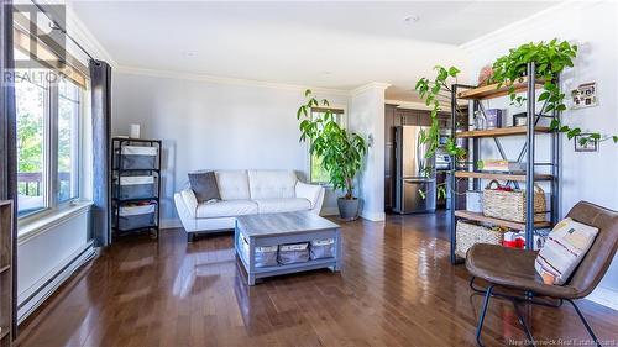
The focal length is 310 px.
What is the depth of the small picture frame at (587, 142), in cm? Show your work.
Opposite edges: (573, 142), (598, 142)
Physical size ≈ 19.1 cm
Size in the image = 598 - 573 = 25 px
Depth = focal length * physical size / size in the image = 310 * 19.1 / 25 = 236.8 cm
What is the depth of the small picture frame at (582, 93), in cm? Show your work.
Opposite edges: (570, 95), (597, 95)
Physical size ≈ 20.9 cm
Size in the image = 597 - 570 = 27 px
Depth = focal length * physical size / size in the image = 310 * 20.9 / 27 = 240.0 cm
